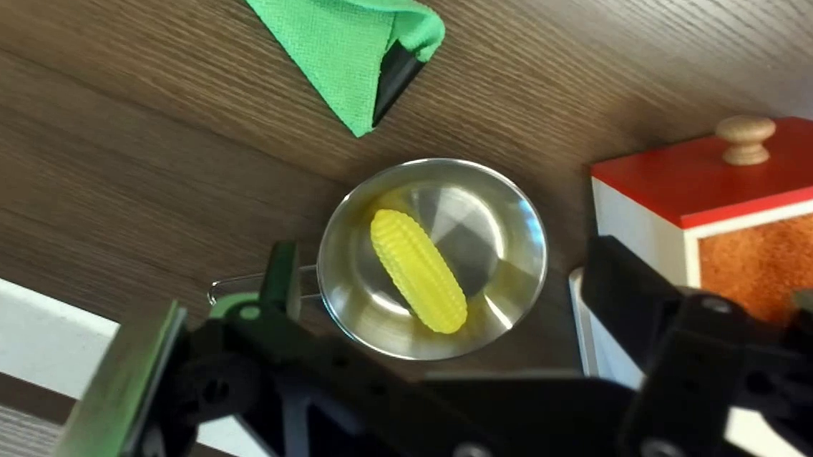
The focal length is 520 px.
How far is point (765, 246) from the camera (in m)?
0.26
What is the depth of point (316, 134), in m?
0.31
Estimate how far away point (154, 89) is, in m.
0.30
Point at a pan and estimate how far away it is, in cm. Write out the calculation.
Position in the image: (482, 257)
Edges: (317, 259), (547, 259)
Apparent span = 547 - 317 = 230 px
True span ≈ 14.0 cm
Distance from the camera = focal length · true span / apparent span = 520 · 14.0 / 230 = 31.7 cm
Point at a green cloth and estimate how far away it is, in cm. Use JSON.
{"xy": [326, 24], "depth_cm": 28.4}
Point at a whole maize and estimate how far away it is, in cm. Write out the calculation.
Position in the image: (419, 271)
Edges: (375, 201), (456, 332)
Apparent span = √((456 - 375)² + (332 - 201)²) = 154 px
True span ≈ 9.8 cm
Distance from the camera = focal length · true span / apparent span = 520 · 9.8 / 154 = 33.1 cm
